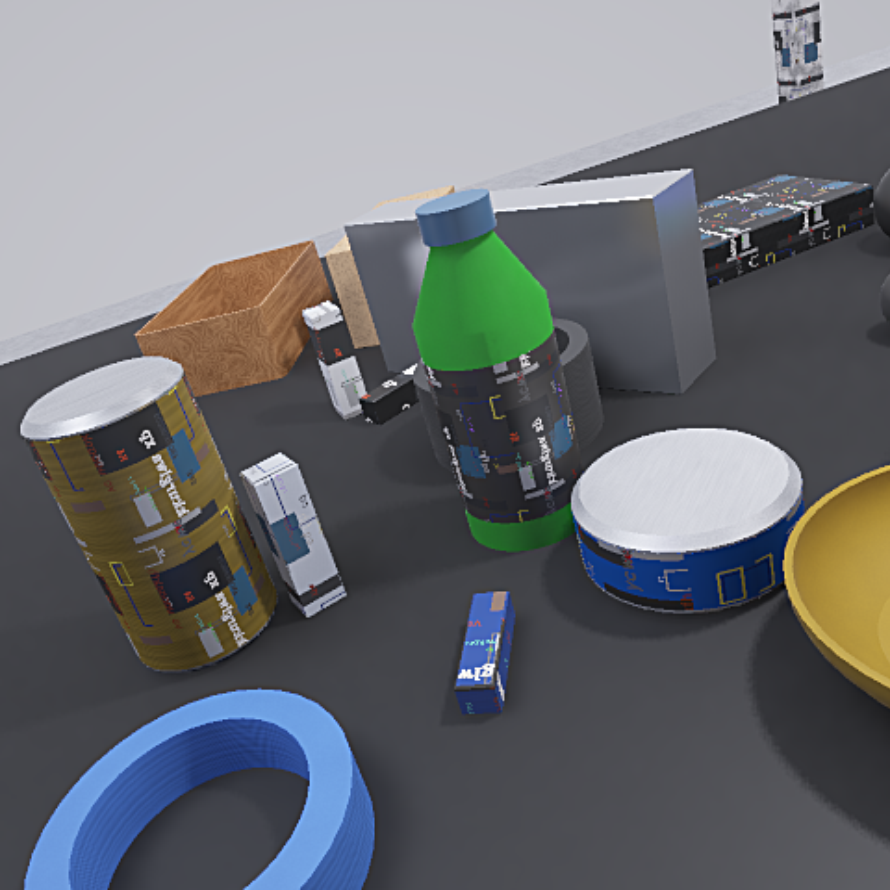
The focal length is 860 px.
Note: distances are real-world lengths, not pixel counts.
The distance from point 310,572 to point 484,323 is 13 centimetres.
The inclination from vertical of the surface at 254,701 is 90°.
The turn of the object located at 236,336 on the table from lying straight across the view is 85°.
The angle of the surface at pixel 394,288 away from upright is 0°.
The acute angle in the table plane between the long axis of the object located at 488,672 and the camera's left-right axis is 81°.
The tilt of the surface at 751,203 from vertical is 90°.
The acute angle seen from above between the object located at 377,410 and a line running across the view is 44°.
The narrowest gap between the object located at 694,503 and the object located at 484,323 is 1 centimetre.
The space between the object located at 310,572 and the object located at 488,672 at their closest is 7 centimetres.
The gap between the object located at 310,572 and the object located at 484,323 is 6 centimetres.
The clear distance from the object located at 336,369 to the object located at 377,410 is 1 centimetre.
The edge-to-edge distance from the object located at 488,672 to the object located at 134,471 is 10 centimetres.
